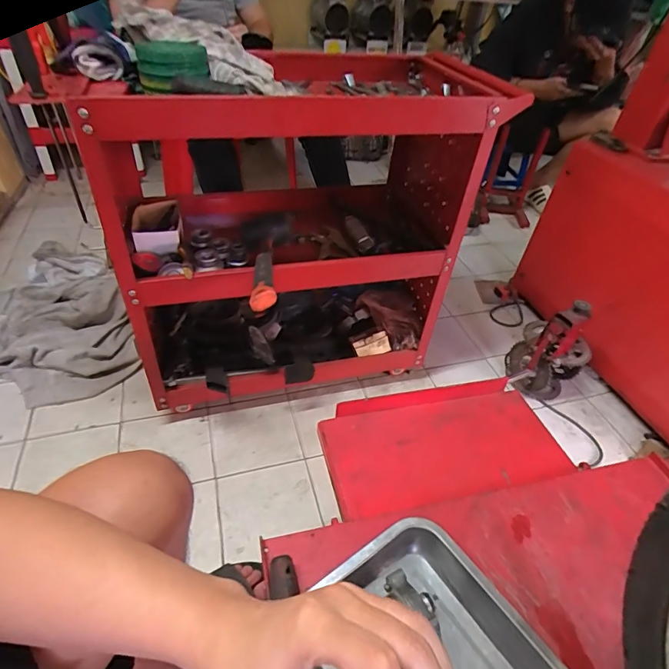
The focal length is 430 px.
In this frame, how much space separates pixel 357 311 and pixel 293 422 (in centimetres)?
32.5

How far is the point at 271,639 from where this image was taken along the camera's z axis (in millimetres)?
228

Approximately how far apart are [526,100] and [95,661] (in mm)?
931

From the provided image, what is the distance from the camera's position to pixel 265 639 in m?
0.230

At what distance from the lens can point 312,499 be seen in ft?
2.960

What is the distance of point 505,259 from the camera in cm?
164.1

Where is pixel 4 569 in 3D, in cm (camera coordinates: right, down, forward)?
(-20.8, 14.8, 27.0)

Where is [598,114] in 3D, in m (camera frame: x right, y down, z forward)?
(1.046, -0.869, 1.698)

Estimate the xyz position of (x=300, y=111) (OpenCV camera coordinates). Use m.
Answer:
(-0.049, -0.317, 0.608)

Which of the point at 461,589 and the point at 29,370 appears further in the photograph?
the point at 29,370

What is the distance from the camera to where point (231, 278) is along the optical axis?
0.787 metres

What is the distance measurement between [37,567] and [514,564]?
49.4 centimetres

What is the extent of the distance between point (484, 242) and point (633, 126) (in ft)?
2.152

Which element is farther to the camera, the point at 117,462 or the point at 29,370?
the point at 29,370

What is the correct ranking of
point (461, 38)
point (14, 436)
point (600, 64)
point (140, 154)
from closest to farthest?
point (14, 436)
point (600, 64)
point (140, 154)
point (461, 38)

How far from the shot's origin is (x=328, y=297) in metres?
1.135

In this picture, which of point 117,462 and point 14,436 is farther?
point 14,436

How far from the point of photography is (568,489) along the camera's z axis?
592 millimetres

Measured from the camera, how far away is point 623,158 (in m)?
1.158

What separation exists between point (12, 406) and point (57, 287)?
1.256ft

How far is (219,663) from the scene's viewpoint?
237 millimetres

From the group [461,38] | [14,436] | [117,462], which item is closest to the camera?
[117,462]

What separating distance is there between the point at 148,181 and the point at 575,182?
1585mm
